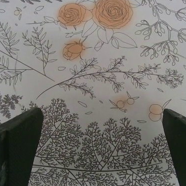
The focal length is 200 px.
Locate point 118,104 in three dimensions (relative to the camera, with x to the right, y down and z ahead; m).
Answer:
(0.022, 0.010, 0.170)

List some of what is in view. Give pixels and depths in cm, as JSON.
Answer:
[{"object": "flowered cloth", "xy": [106, 57], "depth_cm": 18.1}]

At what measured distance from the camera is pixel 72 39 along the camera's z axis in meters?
0.19

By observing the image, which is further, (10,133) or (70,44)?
(70,44)

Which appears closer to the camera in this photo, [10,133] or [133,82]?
[10,133]

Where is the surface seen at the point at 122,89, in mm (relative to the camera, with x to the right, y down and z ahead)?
(26, -3, 173)

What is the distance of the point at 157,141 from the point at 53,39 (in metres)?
0.13

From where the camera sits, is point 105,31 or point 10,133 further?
point 105,31

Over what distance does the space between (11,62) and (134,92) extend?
0.12 metres

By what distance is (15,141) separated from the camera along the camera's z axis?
0.343 ft

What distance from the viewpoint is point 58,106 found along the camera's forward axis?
174 mm

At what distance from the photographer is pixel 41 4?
0.20 m

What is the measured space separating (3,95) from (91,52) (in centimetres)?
9.0

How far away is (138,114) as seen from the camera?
0.17m

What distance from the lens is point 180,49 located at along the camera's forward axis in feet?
0.58

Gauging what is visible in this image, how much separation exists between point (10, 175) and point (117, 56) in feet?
0.42

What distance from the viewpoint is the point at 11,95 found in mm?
180

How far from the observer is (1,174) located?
0.09 metres
